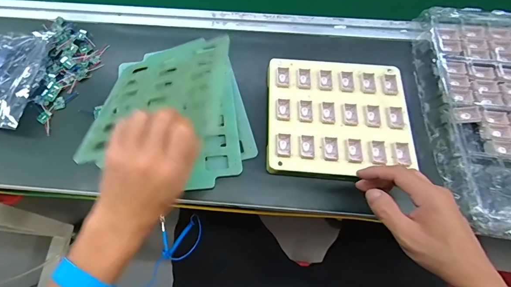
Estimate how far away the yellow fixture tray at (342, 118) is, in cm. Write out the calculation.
Endpoints: (267, 126), (411, 126)
Physical size ≈ 20.8 cm
Apparent size = 411 - 267 = 144 px
Focal length ≈ 320 px
Depth = focal length × physical size / apparent size = 320 × 20.8 / 144 = 46.2 cm
